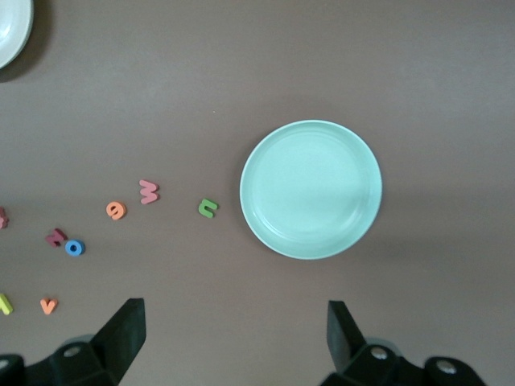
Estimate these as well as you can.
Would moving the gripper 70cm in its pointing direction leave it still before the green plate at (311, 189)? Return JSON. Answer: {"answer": false}
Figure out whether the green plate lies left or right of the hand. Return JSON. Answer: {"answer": "right"}
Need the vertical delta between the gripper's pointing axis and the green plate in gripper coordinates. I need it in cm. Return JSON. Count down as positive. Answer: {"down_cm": -3.3}
